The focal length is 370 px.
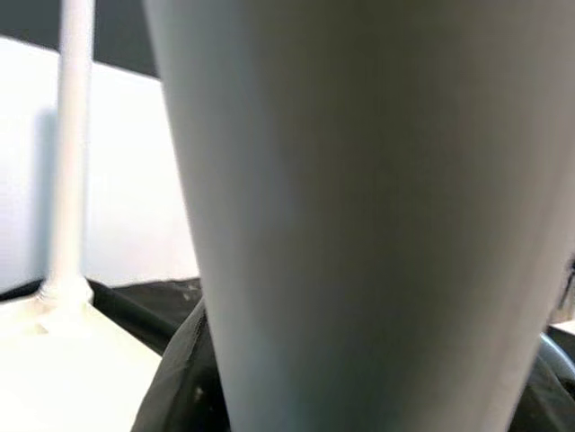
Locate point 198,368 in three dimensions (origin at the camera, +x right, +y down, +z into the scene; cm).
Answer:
(-1.7, 2.7, 6.5)

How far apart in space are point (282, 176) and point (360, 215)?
1.2 cm

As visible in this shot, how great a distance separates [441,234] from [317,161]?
0.065 ft

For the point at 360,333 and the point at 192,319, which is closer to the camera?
the point at 360,333

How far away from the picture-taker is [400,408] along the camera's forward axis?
61 mm

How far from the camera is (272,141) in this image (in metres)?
0.049

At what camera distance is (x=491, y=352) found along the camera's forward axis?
0.061 m

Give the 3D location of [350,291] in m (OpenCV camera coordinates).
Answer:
(0.009, 0.011, 0.053)

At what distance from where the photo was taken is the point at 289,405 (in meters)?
0.061

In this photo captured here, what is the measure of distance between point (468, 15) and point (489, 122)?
1.3cm

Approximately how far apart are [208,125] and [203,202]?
1.2 centimetres

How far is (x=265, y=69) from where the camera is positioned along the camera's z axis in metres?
0.046

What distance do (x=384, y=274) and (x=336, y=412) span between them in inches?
1.04

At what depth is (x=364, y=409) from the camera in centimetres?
6.0

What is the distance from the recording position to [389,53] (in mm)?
44

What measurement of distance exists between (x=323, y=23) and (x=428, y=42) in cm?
1.3

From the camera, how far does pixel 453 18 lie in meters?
0.043

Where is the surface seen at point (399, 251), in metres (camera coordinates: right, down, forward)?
(0.015, 0.005, 0.051)

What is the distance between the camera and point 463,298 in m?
0.055

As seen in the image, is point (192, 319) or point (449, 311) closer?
point (449, 311)

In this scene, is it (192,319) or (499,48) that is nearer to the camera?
(499,48)
